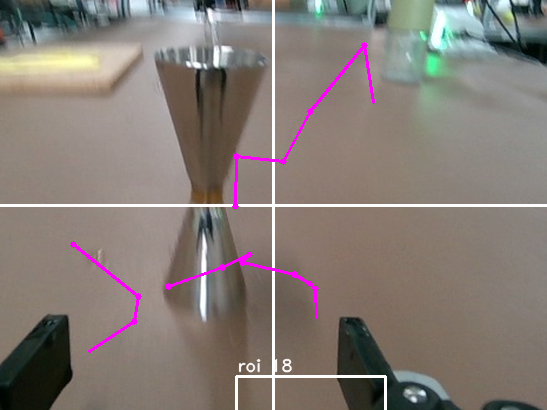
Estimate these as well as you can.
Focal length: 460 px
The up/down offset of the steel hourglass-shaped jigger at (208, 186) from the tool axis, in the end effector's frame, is 4 cm up.
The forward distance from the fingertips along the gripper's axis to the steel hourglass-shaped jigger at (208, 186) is 4 cm.
